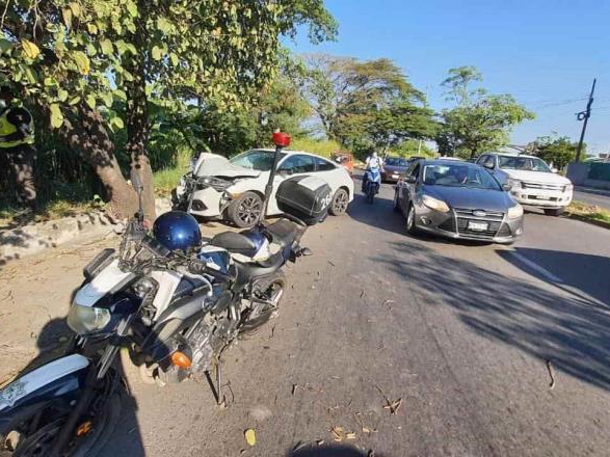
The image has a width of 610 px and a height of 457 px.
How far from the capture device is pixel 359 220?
28.2 ft

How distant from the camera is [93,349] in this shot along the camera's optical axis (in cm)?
200

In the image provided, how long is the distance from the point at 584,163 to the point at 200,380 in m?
36.4

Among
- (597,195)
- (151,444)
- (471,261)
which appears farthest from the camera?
(597,195)

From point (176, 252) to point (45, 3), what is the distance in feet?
8.33

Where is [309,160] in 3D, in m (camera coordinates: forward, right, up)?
(8.37, 0.08, 1.53)

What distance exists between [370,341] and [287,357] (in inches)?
31.7

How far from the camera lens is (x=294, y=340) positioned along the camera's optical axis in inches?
132

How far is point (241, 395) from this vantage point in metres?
2.58

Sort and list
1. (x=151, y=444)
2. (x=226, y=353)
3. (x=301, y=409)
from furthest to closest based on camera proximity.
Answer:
1. (x=226, y=353)
2. (x=301, y=409)
3. (x=151, y=444)

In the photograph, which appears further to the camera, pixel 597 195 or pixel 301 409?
pixel 597 195

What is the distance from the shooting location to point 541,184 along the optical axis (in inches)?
402

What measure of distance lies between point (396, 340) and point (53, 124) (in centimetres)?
328

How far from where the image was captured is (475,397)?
2.73 m

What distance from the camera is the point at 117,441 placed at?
6.89 ft

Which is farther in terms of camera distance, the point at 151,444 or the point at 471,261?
the point at 471,261

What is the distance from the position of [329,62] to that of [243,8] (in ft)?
124

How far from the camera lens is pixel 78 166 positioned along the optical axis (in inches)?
280

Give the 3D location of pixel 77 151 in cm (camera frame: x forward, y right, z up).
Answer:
(525, -334, 113)

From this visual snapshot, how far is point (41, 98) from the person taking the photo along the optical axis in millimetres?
3879

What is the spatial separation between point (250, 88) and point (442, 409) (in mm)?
5117

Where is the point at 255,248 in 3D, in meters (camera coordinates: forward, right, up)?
(3.06, -0.42, -0.17)

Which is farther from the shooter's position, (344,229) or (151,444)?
(344,229)
